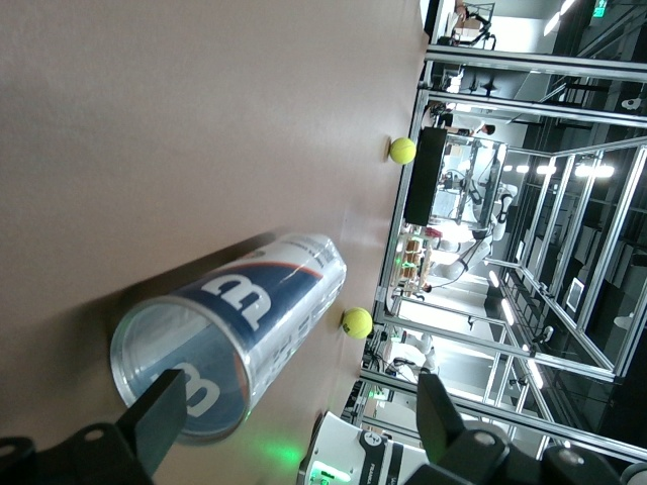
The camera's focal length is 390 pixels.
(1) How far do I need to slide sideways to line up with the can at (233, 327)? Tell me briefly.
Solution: 4 centimetres to the left, more or less.
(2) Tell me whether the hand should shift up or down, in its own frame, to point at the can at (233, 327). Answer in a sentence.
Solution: The gripper should go up.
